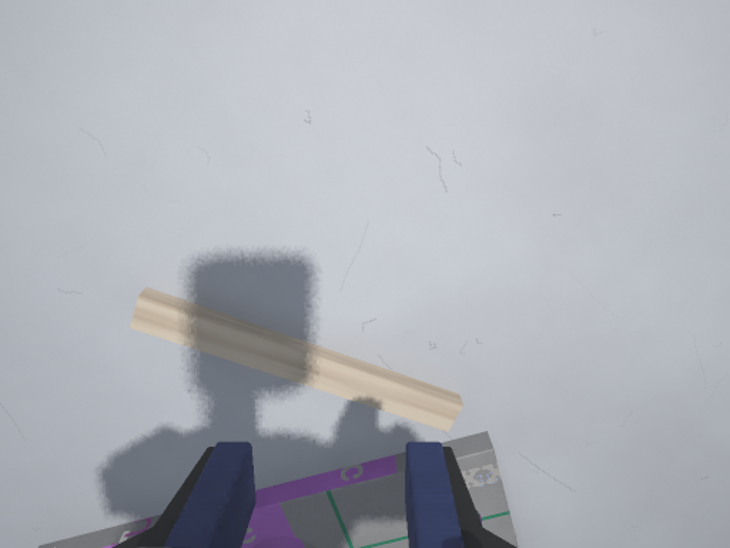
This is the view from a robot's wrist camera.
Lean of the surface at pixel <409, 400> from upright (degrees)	90°
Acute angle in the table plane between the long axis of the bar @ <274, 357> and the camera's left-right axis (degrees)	23°
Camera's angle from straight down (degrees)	22°
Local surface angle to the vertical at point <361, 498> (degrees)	90°
